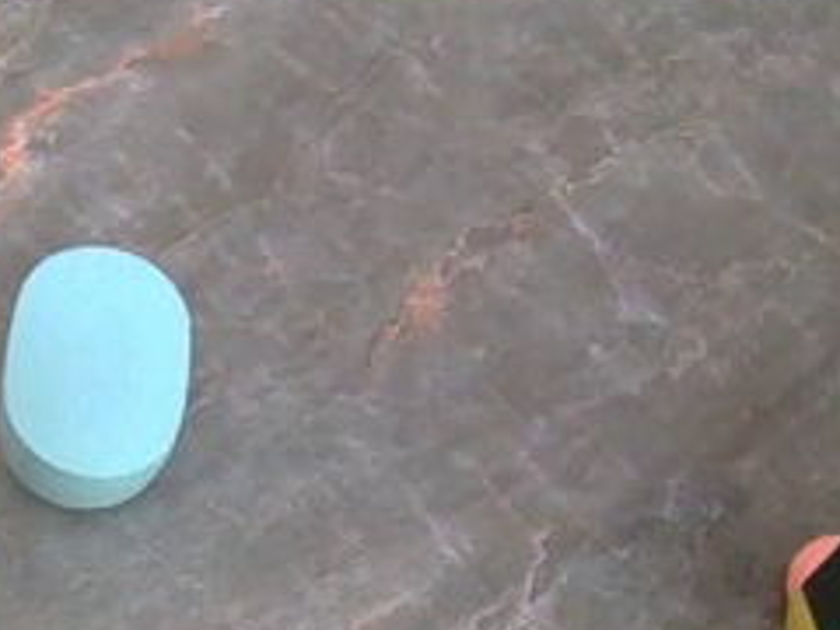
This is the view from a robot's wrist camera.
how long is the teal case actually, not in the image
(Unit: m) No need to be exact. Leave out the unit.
0.06
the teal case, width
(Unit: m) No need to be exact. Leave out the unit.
0.04
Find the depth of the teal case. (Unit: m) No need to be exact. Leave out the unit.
0.30
